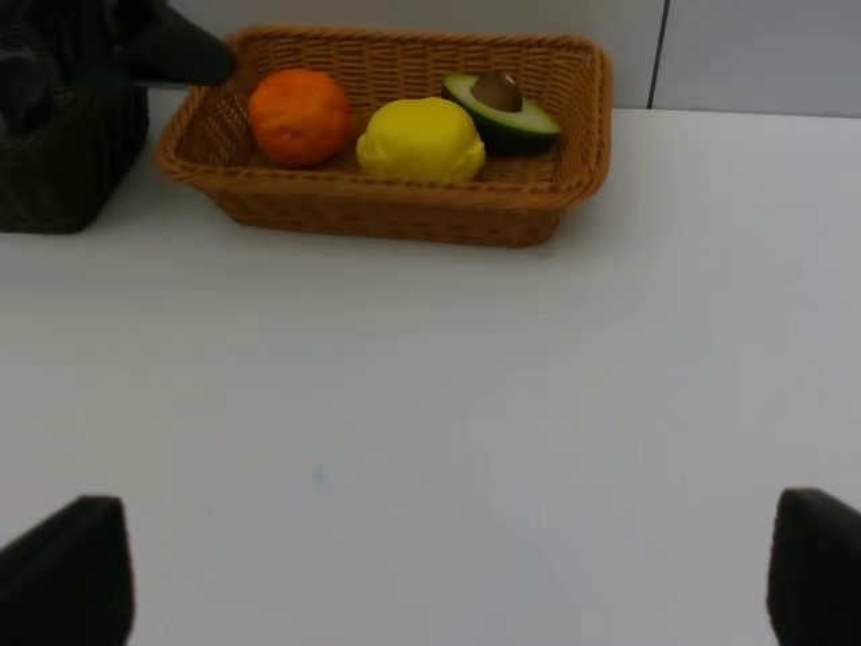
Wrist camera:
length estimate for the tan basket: 29 centimetres
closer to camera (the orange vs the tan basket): the tan basket
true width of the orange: 7 centimetres
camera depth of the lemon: 53 centimetres
